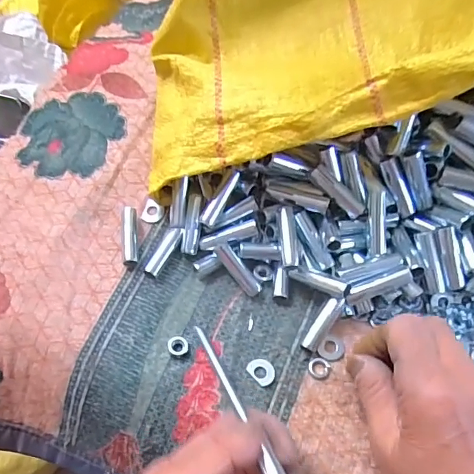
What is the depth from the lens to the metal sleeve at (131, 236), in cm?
32.2
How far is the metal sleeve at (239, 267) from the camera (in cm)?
31.1
